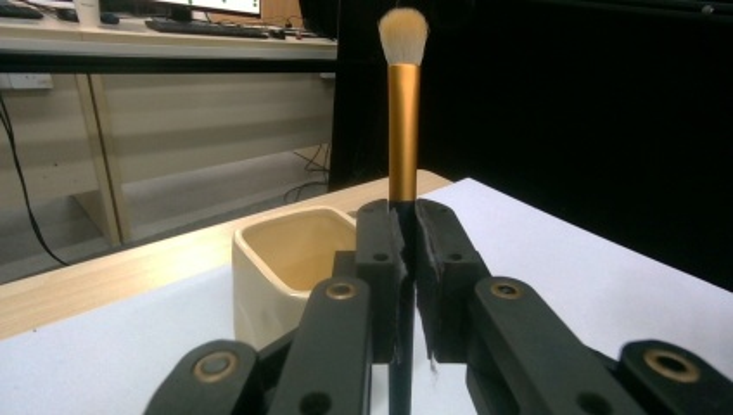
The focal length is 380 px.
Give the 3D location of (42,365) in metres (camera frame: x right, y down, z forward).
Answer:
(-0.215, 0.106, 0.247)

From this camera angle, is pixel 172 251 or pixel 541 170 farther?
pixel 541 170

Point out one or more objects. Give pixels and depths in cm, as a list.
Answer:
- gold-ferruled makeup brush (401, 104): 8.5 cm

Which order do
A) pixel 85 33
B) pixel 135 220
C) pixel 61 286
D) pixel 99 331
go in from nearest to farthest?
pixel 99 331
pixel 61 286
pixel 85 33
pixel 135 220

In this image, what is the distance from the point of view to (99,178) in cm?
121.9

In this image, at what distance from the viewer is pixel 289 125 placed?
1701 mm

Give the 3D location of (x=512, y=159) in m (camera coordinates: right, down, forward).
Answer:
(0.476, -0.151, 1.208)

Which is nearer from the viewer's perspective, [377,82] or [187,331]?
[187,331]

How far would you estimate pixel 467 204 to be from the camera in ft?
1.84

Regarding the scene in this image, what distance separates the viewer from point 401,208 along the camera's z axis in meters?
0.09

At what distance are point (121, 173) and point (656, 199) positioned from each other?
5.334ft

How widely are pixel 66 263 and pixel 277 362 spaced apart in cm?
152.0

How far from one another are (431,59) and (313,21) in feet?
2.79

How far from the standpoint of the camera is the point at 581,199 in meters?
1.10

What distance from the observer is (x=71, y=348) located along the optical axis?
0.26 m

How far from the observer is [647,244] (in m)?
1.01

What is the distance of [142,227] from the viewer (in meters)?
1.47

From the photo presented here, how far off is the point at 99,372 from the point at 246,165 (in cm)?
183.3
